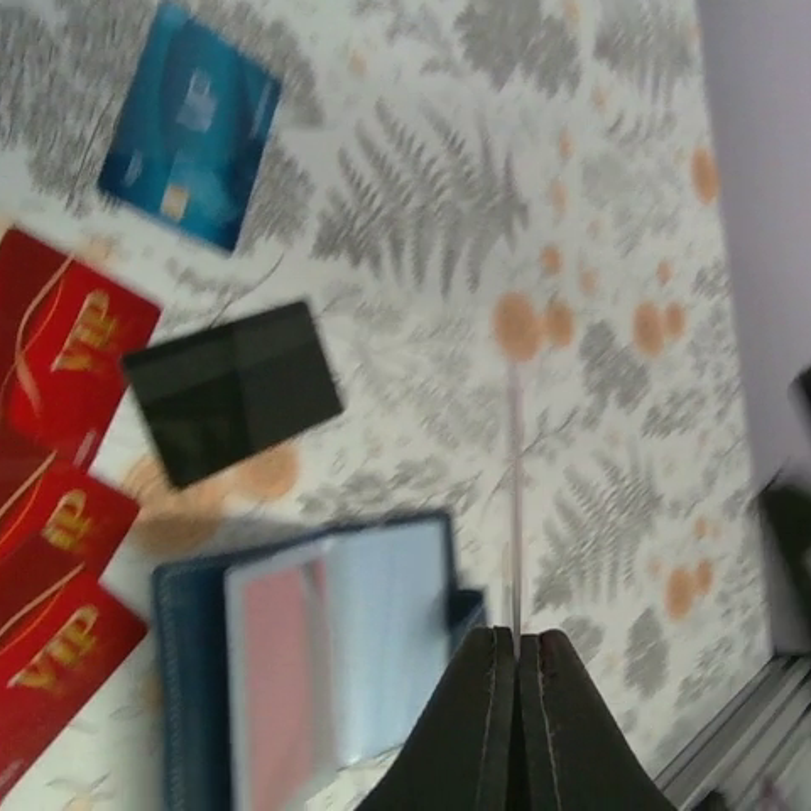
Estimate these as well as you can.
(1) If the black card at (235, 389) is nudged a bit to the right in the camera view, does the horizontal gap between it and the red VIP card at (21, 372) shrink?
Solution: no
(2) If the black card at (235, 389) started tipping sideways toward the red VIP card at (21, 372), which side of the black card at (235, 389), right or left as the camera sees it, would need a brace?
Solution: left
